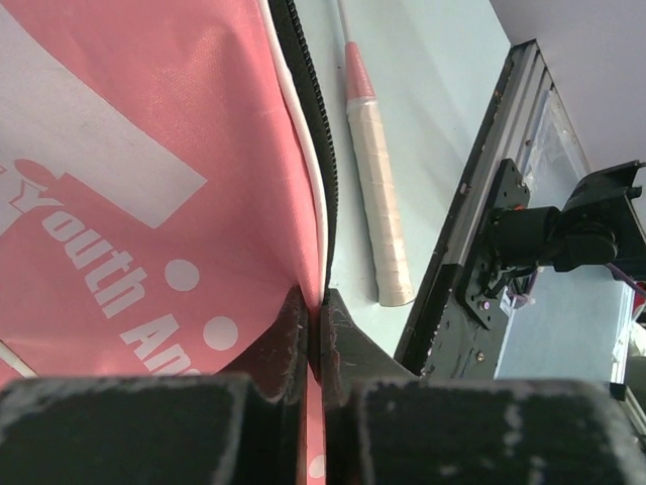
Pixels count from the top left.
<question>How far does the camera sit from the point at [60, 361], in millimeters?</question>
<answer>186 millimeters</answer>
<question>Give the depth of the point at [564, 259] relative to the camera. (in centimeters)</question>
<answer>41.0 centimeters</answer>
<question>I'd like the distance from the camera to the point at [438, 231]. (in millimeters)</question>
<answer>427 millimeters</answer>
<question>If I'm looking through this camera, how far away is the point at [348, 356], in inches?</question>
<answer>3.4 inches</answer>
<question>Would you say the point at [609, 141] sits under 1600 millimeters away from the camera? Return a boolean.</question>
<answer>true</answer>
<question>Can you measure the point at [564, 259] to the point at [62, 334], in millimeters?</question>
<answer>410 millimeters</answer>
